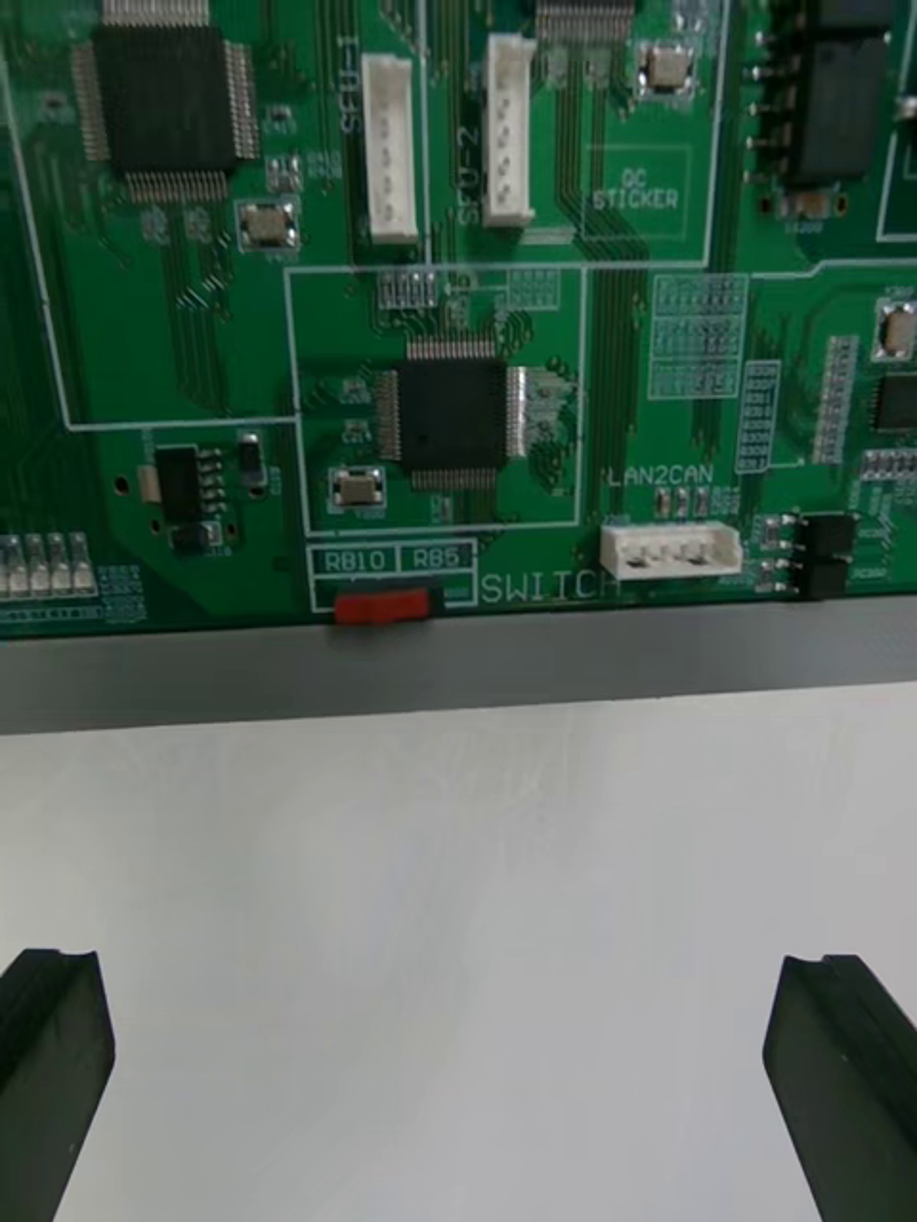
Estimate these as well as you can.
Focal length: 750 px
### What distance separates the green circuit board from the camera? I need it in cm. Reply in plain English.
Roughly 6.5 cm from the viewpoint.

